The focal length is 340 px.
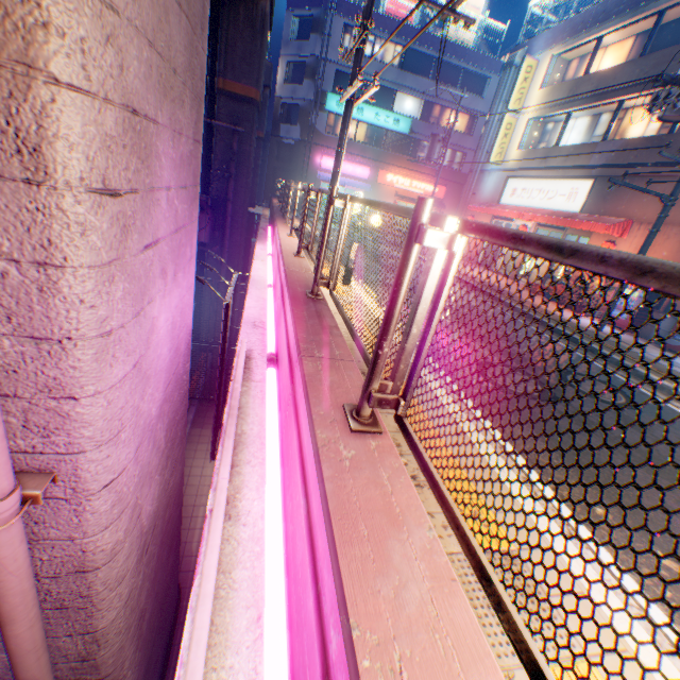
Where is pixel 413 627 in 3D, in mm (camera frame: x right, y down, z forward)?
(244, 950, 1124)

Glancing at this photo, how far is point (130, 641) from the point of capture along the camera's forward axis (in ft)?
11.3

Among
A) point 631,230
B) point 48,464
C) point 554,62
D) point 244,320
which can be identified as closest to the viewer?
point 48,464

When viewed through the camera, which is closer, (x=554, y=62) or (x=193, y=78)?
(x=193, y=78)

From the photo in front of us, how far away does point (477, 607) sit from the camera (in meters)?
2.24

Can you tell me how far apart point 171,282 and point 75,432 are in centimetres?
155

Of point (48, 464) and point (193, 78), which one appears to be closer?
point (48, 464)

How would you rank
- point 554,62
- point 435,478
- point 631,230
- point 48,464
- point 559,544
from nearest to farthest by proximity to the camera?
point 435,478
point 48,464
point 559,544
point 631,230
point 554,62

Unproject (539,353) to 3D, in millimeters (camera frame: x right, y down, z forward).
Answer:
(4926, 328, 8406)

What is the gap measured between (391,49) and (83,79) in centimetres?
3585

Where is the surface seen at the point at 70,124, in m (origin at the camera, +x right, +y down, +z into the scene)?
(-1.20, -0.96, 1.52)

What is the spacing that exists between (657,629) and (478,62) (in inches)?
1524

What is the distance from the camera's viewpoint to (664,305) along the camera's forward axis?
450 inches

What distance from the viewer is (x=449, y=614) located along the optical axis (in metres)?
1.19

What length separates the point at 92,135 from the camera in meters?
1.61

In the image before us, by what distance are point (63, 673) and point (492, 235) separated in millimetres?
4930

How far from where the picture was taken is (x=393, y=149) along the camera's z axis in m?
31.6

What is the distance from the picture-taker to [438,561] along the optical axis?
136 centimetres

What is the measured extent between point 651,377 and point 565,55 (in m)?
19.3

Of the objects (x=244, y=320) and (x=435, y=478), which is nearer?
(x=435, y=478)

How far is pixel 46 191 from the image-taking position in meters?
1.56

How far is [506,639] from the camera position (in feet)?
6.89

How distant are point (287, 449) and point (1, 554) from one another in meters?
1.72
